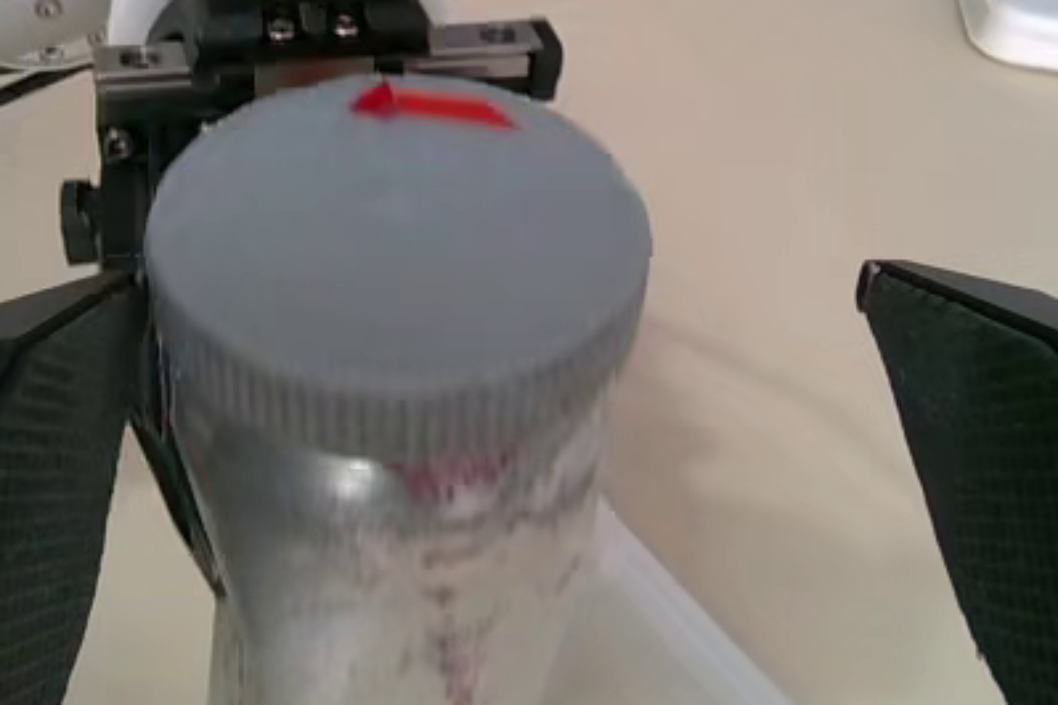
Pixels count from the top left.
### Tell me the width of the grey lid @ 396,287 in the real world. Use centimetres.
4.5 centimetres

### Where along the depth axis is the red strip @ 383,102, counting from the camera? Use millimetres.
114 millimetres

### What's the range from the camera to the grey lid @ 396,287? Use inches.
3.6 inches

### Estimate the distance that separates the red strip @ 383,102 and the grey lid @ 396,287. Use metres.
0.029 metres

